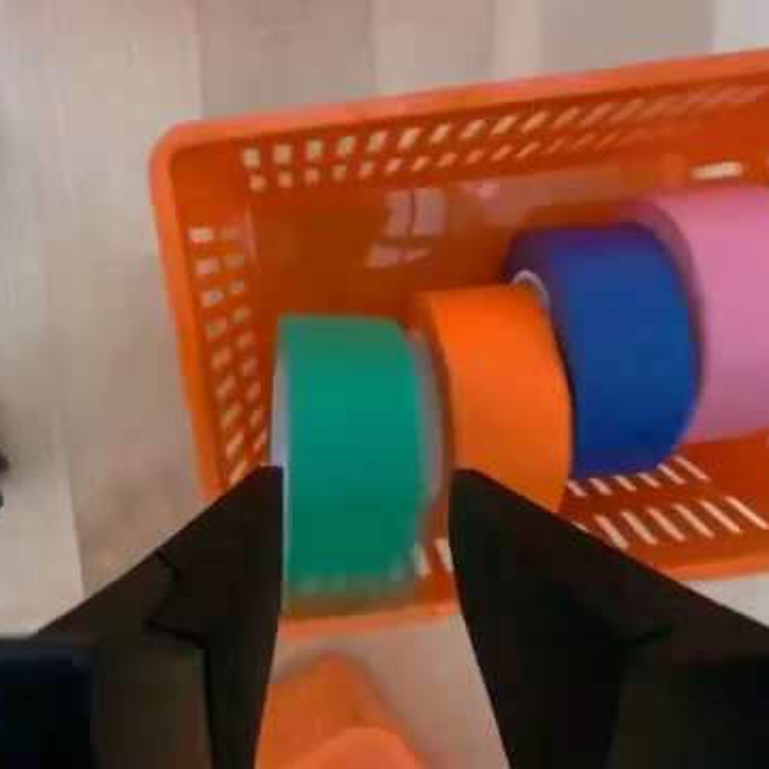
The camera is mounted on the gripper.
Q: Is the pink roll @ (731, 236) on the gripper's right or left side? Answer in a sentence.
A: In the photo, the pink roll @ (731, 236) is found to the right of the gripper.
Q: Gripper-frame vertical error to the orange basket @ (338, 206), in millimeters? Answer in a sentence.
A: The gripper's vertical error to the orange basket @ (338, 206), expressed in its own frame, is 34 millimeters up.
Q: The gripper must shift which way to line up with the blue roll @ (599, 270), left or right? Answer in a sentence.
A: The lateral correction needed for the blue roll @ (599, 270) is to the right.
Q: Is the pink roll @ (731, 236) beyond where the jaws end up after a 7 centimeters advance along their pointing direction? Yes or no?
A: No
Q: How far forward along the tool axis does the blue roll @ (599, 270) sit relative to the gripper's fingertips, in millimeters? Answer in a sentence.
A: In the pointing direction, the distance still to close between the jaws and the blue roll @ (599, 270) is 51 millimeters.
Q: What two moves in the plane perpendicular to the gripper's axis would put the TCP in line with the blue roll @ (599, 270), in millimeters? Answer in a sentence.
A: To center the blue roll @ (599, 270) on the tool axis, the gripper moves 51 millimeters right and 26 millimeters up.
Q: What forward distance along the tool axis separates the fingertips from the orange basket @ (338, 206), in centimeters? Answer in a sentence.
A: Moving straight along its axis, the tool tip reaches the level of the orange basket @ (338, 206) after 10.0 centimeters.
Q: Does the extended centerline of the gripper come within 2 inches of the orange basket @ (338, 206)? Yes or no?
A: Yes
